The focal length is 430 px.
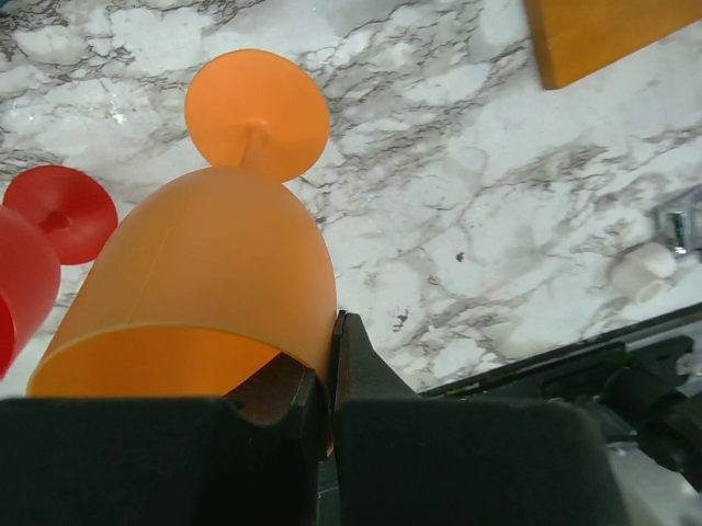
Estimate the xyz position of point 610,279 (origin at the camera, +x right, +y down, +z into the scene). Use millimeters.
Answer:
(274, 12, 457)

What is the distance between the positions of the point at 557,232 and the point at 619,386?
20.4 centimetres

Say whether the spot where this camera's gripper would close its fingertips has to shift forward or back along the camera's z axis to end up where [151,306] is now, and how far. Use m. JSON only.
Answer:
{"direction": "back", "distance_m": 0.058}

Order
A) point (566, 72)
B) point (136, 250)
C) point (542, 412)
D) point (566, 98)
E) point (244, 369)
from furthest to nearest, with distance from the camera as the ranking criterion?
point (566, 98) → point (566, 72) → point (244, 369) → point (136, 250) → point (542, 412)

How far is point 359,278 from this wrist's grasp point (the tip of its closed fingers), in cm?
24.1

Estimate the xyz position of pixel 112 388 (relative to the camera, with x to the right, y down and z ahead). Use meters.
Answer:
(-0.070, 0.035, 0.123)

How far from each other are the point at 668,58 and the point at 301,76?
1.203ft

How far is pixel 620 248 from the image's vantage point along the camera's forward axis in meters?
0.45

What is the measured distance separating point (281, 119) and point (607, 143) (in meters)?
0.33

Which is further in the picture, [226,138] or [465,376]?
[465,376]

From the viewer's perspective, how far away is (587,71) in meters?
0.35

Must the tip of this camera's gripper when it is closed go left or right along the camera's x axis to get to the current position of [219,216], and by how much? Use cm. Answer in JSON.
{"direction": "left", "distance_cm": 2.9}

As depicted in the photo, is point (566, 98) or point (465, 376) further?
point (465, 376)

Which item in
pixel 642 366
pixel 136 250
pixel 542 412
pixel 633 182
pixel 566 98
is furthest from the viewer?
pixel 642 366

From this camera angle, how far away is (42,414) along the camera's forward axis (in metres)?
0.03

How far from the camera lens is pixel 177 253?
10.3cm

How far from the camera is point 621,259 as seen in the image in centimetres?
45.0

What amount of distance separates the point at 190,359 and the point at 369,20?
0.931 ft

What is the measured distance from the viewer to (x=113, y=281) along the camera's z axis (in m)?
0.10

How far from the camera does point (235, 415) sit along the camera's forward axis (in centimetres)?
3.7

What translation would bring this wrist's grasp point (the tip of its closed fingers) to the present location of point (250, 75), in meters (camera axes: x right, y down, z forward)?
(-0.043, -0.112, 0.057)

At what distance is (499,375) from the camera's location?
470 millimetres

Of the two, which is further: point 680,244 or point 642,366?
point 642,366

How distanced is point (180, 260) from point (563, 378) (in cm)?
49.0

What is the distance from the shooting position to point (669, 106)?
1.312ft

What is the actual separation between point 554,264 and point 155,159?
37.7 cm

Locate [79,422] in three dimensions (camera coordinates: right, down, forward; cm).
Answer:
(-2.1, 1.2, 3.3)
